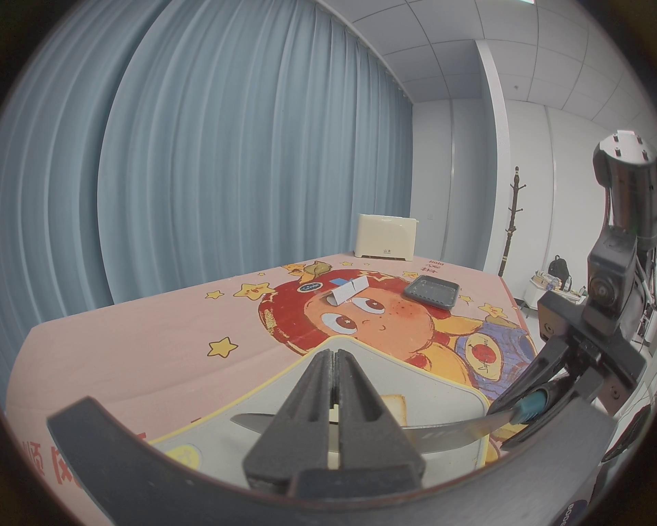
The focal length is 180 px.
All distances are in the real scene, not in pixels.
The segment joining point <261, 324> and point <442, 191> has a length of 273 cm.
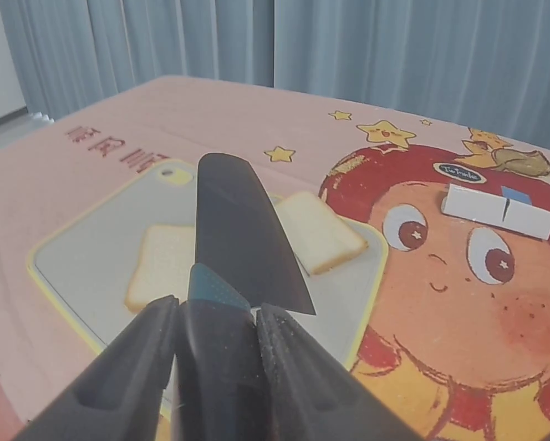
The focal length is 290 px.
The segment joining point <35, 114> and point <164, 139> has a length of 300 cm.
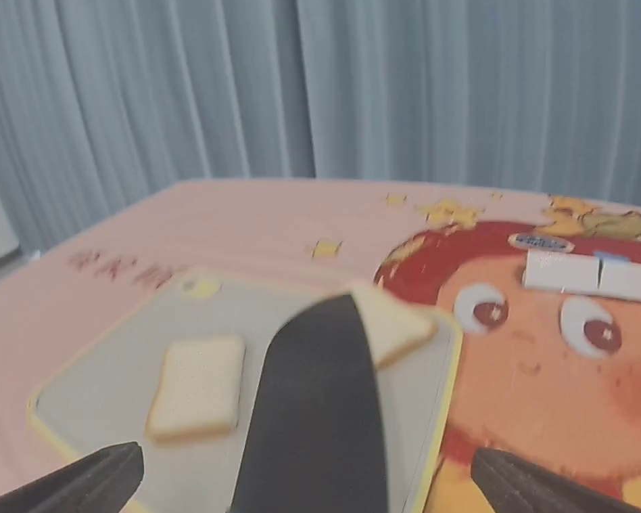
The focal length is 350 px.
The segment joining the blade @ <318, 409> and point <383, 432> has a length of 3 cm.
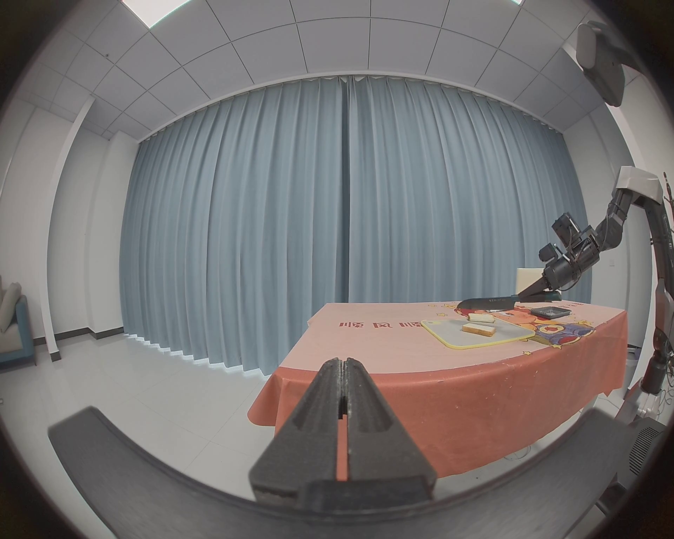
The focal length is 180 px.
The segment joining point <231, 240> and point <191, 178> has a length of 87 cm.
